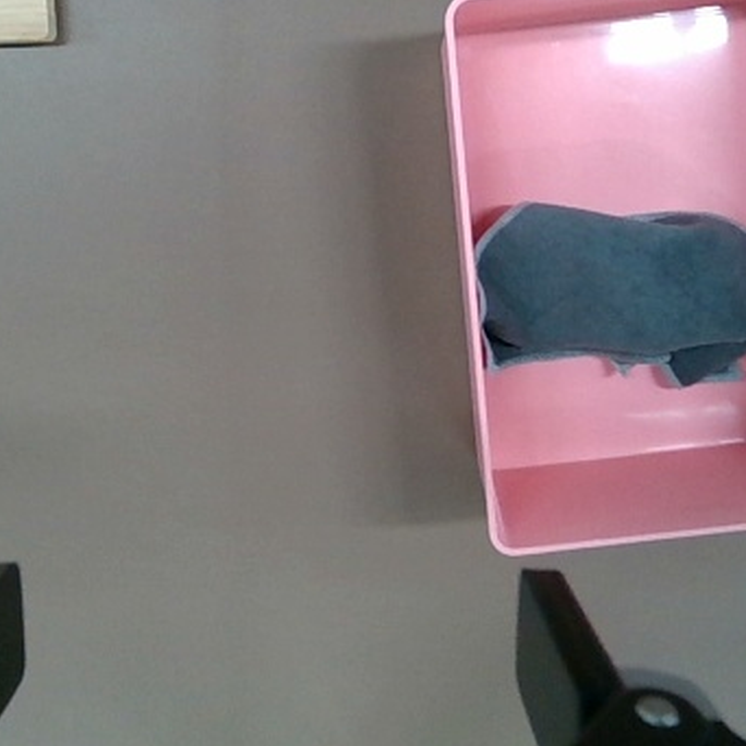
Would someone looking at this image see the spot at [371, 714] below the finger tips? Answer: Yes.
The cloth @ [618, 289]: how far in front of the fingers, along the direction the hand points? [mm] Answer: Around 365 mm to go.
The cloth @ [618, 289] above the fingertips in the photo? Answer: Yes.
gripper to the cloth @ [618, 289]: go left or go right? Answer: Should be right.
